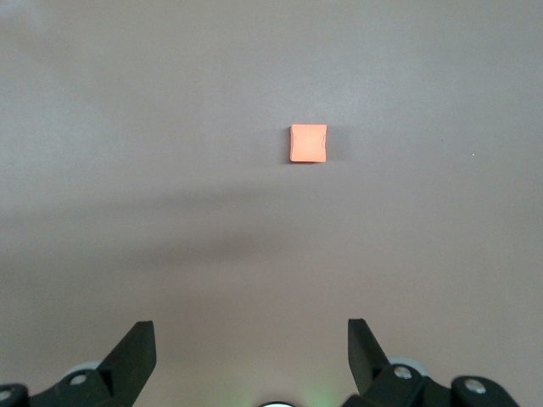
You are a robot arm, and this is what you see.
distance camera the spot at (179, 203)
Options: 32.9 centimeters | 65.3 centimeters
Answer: 65.3 centimeters
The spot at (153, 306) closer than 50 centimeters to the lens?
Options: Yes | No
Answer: No
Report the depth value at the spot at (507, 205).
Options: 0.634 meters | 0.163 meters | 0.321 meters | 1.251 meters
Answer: 0.634 meters
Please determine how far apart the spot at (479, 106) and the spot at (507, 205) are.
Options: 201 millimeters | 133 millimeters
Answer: 201 millimeters
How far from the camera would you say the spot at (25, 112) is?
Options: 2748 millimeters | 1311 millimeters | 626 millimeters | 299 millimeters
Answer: 626 millimeters
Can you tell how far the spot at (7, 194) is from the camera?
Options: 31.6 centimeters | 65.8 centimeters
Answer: 65.8 centimeters
